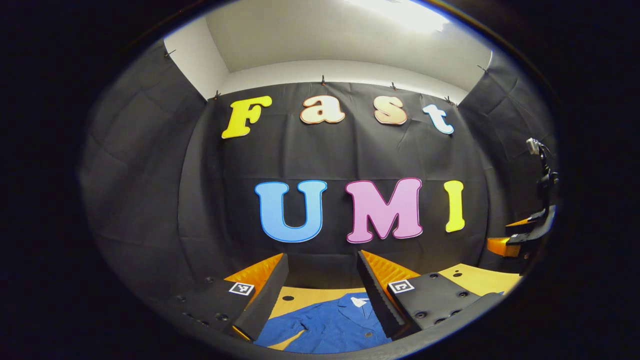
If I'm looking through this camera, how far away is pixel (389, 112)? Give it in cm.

The depth is 78.6 cm.

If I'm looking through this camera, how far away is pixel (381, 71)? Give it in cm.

The depth is 106.1 cm.

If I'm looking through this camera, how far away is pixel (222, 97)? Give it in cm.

The depth is 85.4 cm.

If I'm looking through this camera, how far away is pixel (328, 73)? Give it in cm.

The depth is 108.8 cm.

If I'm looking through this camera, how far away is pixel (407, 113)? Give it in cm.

The depth is 76.6 cm.

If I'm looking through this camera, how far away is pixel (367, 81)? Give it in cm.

The depth is 102.0 cm.

